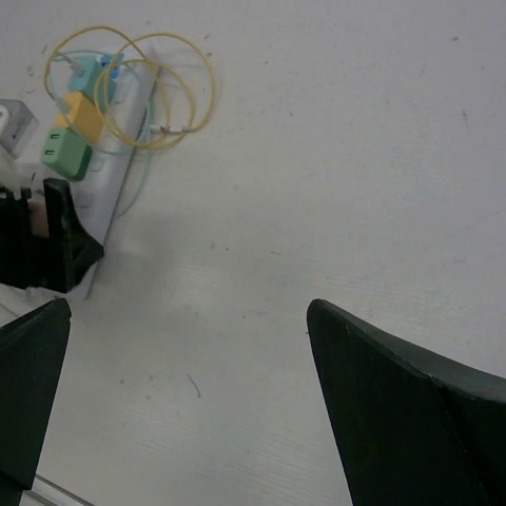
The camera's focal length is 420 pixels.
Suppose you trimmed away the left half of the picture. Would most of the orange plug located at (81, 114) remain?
no
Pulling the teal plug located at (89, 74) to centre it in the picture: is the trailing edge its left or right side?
left
